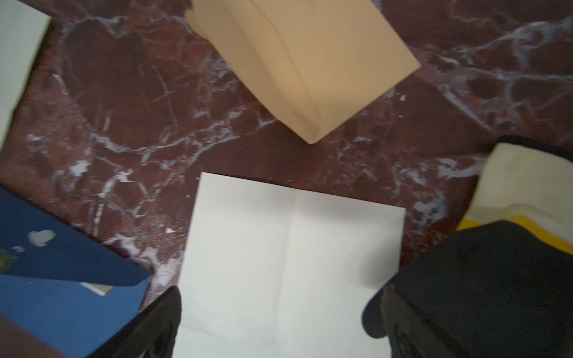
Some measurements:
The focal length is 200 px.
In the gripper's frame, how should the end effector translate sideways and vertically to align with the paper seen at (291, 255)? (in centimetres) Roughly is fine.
right 1 cm and down 5 cm

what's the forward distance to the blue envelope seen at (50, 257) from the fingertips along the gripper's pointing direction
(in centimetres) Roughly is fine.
7 cm

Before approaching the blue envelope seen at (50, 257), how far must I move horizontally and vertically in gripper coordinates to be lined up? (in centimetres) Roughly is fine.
left 21 cm and down 5 cm

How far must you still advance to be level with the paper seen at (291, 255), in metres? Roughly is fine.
0.07 m

